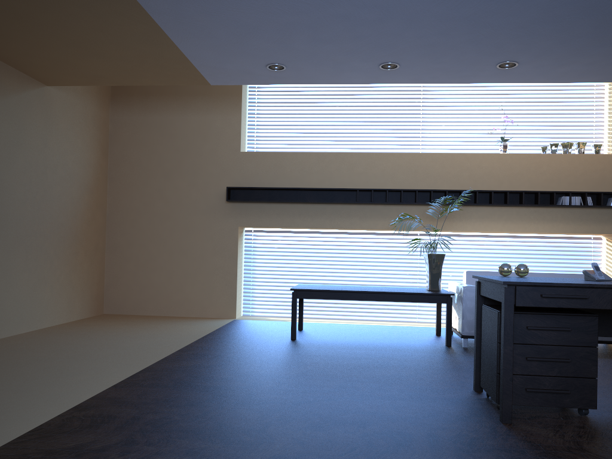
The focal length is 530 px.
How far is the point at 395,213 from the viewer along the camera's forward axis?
25.6ft

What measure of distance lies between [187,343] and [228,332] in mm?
922

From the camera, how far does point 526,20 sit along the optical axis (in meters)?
4.44

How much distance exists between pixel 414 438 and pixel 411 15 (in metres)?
3.32

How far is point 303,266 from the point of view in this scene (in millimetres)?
8297

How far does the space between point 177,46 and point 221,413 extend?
3605mm

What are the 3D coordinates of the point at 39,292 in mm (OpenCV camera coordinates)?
(-3294, 606, 6540)

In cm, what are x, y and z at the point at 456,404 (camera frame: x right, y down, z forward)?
(105, 113, 370)

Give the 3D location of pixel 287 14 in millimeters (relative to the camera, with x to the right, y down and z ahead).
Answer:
(-152, -1918, 4428)

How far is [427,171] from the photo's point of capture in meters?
7.78

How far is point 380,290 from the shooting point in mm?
6262

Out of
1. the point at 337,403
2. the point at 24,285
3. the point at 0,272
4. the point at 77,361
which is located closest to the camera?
the point at 337,403

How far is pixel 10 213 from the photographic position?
597 centimetres

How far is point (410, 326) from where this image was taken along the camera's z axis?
7.70 metres

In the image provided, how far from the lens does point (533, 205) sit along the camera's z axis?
7.42m

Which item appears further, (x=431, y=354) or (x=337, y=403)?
(x=431, y=354)

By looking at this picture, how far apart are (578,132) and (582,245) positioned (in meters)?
1.70

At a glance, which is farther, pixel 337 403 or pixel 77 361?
pixel 77 361

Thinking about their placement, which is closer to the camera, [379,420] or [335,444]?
[335,444]

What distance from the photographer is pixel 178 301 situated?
319 inches

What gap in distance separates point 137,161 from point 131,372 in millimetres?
4612

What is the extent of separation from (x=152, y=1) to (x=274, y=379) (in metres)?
3.21

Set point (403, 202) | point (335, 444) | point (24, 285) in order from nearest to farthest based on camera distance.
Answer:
point (335, 444) < point (24, 285) < point (403, 202)
